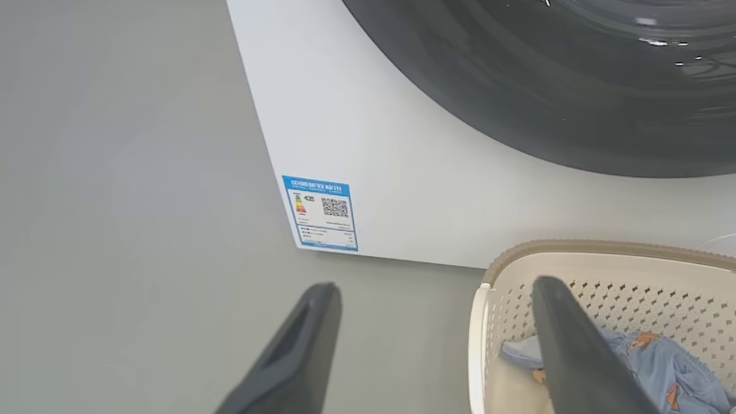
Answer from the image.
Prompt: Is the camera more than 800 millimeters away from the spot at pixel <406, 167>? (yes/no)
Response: no

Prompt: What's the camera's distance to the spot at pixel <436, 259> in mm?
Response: 531

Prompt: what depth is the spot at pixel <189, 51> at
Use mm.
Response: 878

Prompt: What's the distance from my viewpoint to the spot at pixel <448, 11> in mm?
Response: 297

